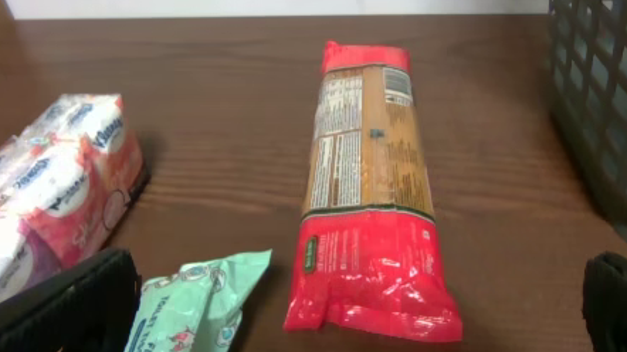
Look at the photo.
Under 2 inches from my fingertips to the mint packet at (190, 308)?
no
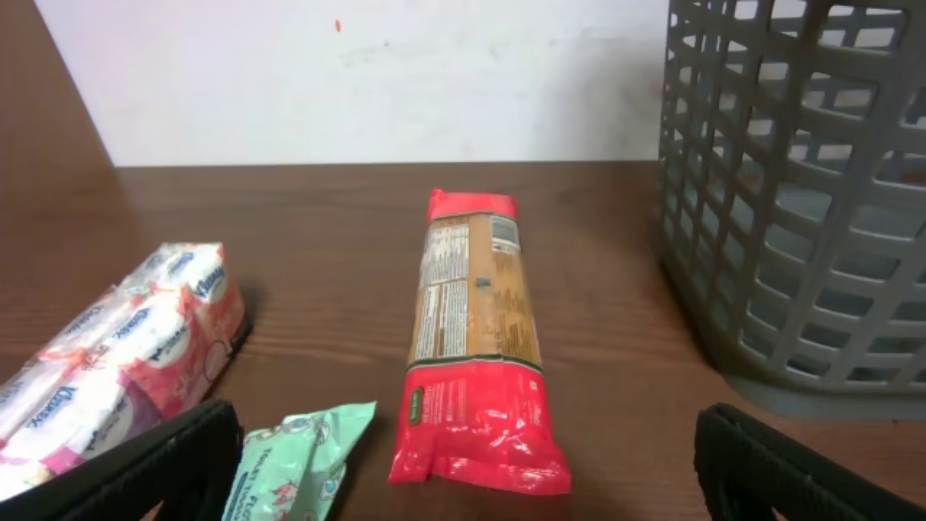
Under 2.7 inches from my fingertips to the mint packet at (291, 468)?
no
